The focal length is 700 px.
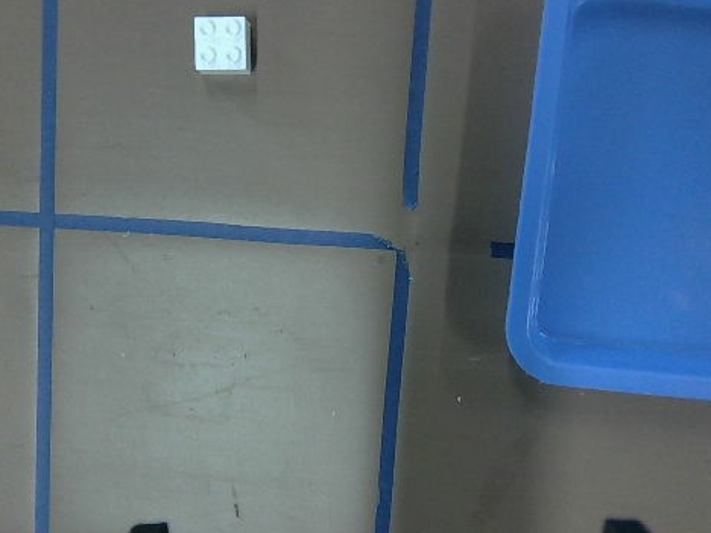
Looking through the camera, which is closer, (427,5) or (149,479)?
(427,5)

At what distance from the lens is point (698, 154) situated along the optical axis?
17.88 inches

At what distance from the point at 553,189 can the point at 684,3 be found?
137 millimetres

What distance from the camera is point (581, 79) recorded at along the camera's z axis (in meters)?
0.45

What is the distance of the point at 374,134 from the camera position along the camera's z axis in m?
0.46

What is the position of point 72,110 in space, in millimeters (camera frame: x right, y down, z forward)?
(-187, -103, 461)

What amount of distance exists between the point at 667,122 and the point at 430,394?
232 mm

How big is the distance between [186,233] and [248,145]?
72 mm

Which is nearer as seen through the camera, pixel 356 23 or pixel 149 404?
pixel 356 23

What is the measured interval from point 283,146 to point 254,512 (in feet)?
0.83

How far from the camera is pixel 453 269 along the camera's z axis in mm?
468

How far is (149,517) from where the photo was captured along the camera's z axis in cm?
49.2

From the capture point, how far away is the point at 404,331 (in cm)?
47.3

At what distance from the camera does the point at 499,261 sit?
0.47 m

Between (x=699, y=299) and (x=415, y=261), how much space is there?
186 mm

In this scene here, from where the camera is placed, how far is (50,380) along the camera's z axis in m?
0.48

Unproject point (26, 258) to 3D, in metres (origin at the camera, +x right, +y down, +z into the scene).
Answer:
(-0.224, -0.005, 0.473)

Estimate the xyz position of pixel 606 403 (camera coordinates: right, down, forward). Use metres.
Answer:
(0.168, 0.092, 0.475)

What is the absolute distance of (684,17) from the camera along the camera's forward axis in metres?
0.45

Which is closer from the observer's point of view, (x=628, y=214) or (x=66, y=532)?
(x=628, y=214)

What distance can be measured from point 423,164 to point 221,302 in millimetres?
163
